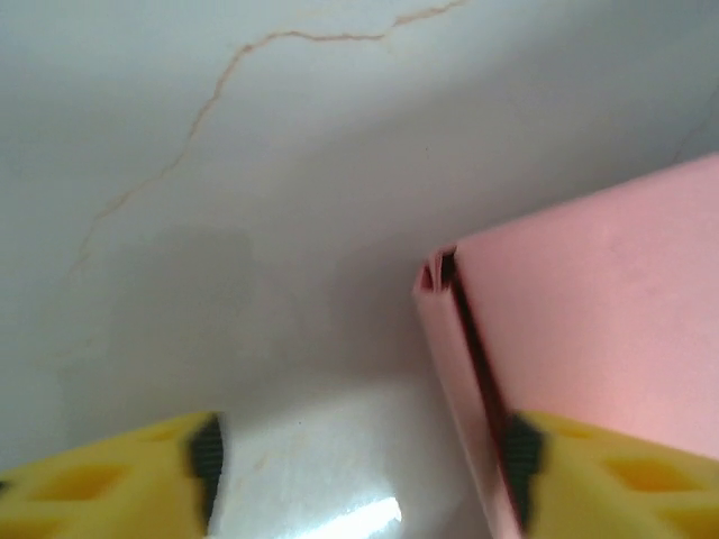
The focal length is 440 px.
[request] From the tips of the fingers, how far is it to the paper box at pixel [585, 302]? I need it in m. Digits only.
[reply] 0.074
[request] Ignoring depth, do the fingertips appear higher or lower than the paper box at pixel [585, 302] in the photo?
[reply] lower
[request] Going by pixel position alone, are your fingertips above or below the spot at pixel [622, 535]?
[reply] above
